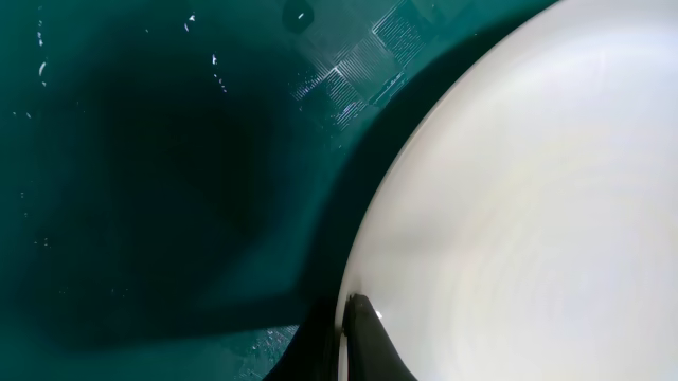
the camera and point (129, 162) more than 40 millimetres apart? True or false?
True
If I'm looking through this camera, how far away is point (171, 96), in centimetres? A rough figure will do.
It's roughly 8 centimetres from the lens.
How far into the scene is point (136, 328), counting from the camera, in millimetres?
Point (136, 328) sits about 89 millimetres away.
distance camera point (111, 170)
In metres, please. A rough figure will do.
Somewhere near 0.08 metres.
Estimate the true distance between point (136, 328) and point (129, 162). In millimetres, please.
About 44 millimetres, straight-line.
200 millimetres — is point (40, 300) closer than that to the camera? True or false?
True
